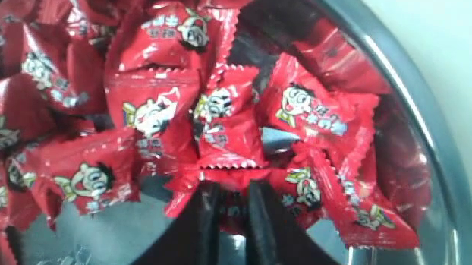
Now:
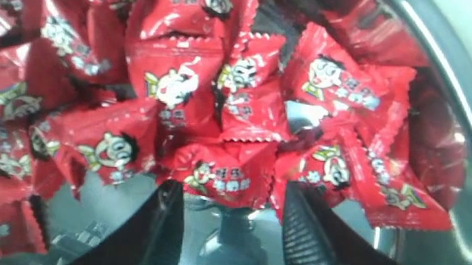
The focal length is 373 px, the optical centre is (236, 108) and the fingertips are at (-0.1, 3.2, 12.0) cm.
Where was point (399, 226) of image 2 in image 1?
[372, 246]
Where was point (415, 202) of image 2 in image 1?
[384, 222]
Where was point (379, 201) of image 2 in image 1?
[350, 222]
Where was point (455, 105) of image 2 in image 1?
[417, 128]
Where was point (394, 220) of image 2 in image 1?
[367, 240]
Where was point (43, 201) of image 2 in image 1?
[19, 232]
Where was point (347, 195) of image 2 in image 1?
[321, 215]
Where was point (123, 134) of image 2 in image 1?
[99, 164]
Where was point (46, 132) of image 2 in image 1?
[23, 164]
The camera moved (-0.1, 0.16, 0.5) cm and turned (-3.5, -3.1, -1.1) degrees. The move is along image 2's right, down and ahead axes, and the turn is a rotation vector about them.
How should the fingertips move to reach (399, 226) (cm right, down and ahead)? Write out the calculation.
In image 1: (372, 246)
Lens distortion: small
Without the rotation = (372, 246) rotated by (3.5, 3.1, 1.1) degrees = (390, 226)
Shift in x = 390 - 399 = -9 px, too small to triangulate
Depth by eye: about 13.0 cm
Right of the camera = (x - centre x) * depth / focal length = (399 - 236) * 13.0 / 373 = 5.7 cm
Down from the camera = (y - centre y) * depth / focal length = (226 - 108) * 13.0 / 373 = 4.1 cm
Offset = (right, down, depth) - fingertips = (5.7, 4.1, 13.0) - (-0.1, 3.2, 12.0) = (5.8, 0.9, 1.0) cm
Between the fingers? no
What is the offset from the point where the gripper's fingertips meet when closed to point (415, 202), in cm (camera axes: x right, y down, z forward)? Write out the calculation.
In image 1: (384, 222)
Lens distortion: small, but the parallax is too slight for a reliable depth
Depth by eye: about 12.2 cm
Right of the camera = (x - centre x) * depth / focal length = (415 - 236) * 12.2 / 373 = 5.9 cm
Down from the camera = (y - centre y) * depth / focal length = (202 - 108) * 12.2 / 373 = 3.1 cm
Offset = (right, down, depth) - fingertips = (5.9, 3.1, 12.2) - (-0.1, 3.2, 12.0) = (6.0, -0.1, 0.2) cm
Between the fingers? no
